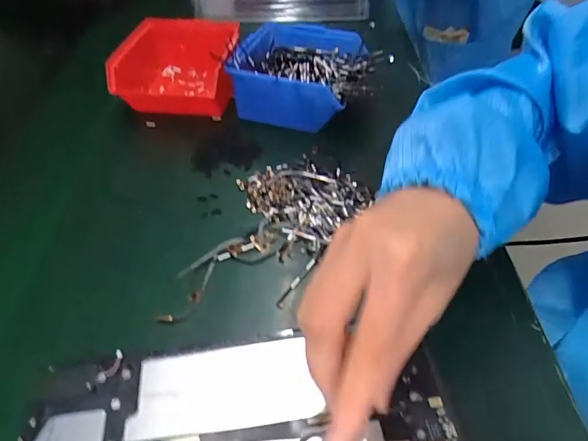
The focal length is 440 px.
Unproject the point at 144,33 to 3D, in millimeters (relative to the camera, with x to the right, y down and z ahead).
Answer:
(-186, -233, 544)

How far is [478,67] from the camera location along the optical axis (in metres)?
0.84

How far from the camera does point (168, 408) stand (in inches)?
10.06

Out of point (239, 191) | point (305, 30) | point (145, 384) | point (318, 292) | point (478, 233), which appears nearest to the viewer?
point (318, 292)

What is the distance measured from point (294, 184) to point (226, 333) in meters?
0.16

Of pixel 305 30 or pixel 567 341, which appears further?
pixel 305 30

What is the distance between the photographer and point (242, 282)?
0.35 metres

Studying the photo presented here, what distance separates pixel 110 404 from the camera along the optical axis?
0.26 meters

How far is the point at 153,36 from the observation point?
55.0cm

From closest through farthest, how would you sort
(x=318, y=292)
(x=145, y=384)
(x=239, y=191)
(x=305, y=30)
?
(x=318, y=292) → (x=145, y=384) → (x=239, y=191) → (x=305, y=30)

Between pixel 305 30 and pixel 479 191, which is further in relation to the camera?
pixel 305 30

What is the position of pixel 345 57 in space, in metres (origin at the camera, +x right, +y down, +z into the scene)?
(0.059, -0.186, 0.498)

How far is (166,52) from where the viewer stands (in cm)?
58.0

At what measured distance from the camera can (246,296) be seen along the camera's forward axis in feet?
1.12

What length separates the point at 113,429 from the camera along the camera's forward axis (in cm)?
25.1

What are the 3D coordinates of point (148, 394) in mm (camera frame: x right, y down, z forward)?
(-88, 105, 263)

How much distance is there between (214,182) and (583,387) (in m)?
0.34

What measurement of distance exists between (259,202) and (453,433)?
0.24 meters

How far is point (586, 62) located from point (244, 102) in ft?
1.04

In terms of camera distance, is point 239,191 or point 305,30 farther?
point 305,30

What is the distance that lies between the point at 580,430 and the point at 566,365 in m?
0.04

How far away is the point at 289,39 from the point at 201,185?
0.23m

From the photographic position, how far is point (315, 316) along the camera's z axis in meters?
0.19
